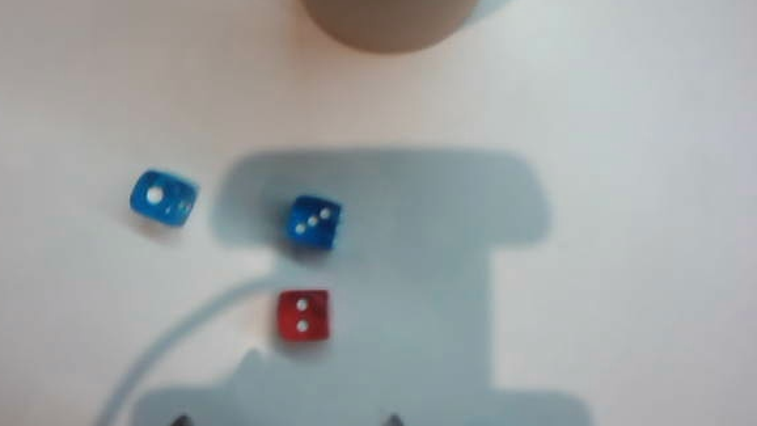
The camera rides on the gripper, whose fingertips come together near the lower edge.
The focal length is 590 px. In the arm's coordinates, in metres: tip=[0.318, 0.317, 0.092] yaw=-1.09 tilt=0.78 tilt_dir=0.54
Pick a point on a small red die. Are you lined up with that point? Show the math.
Small red die: at (303, 316)
Spot straight below the gripper: (325, 381)
Offset right in the image ≈ -0.005 m
Offset up in the image ≈ 0.015 m
Image right, in the arm's axes = (cos(yaw), sin(yaw)) = (cos(-1.09), sin(-1.09)) = (0.462, -0.887)
Image up, in the arm's axes = (-sin(yaw), cos(yaw)) = (0.887, 0.462)
Move = offset right × image right + offset up × image up = -0.005 × (0.462, -0.887) + 0.015 × (0.887, 0.462) = (0.011, 0.011) m
New position = tip + move = (0.318, 0.317) + (0.011, 0.011) = (0.329, 0.328) m
Distance to move = √(0.011² + 0.011²) = 0.016 m
Lined up (within 0.02 m)? 0.016 < 0.02, so yes
